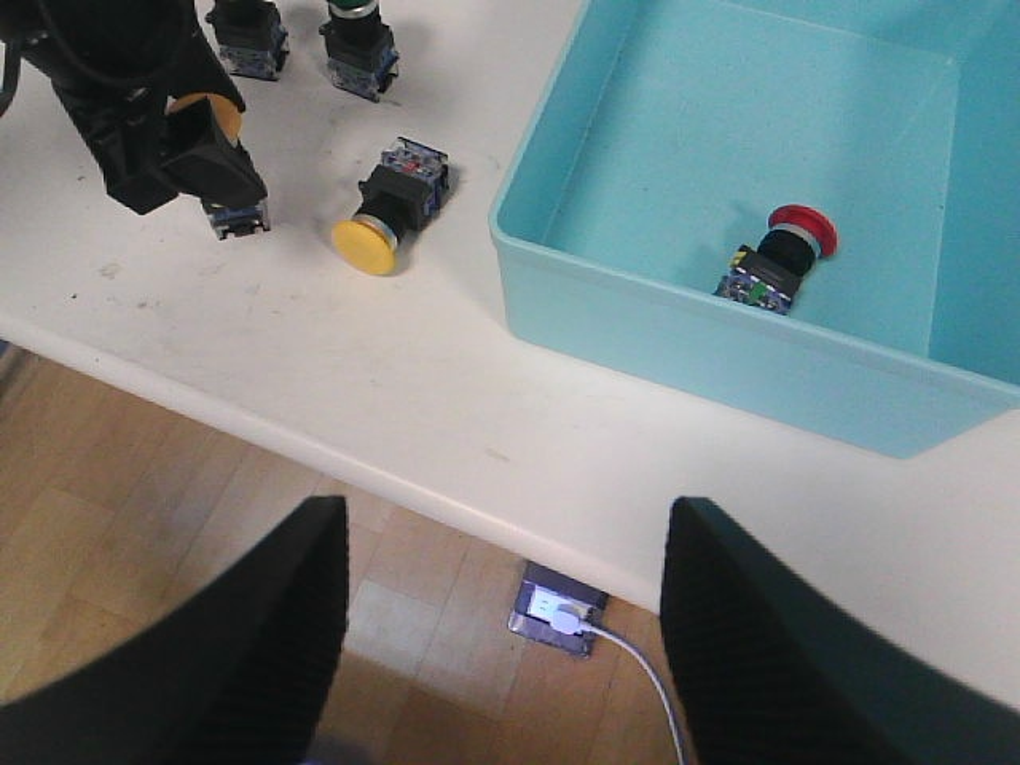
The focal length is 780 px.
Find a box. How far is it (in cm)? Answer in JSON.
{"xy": [692, 115], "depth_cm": 49.9}
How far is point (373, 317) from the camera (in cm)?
43.1
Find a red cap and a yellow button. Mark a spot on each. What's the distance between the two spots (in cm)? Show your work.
Red cap: pixel (802, 215), depth ≈ 42.2 cm
Yellow button: pixel (359, 243), depth ≈ 42.4 cm
Offset in the image plane ≈ 23.8 cm
Depth offset = 42.4 − 42.2 = 0.2 cm
Distance = √(offset in the image plane² + depth offset²) = √(23.8² + 0.2²) = 23.8 cm
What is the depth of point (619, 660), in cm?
109.9
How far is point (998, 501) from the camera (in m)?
0.397
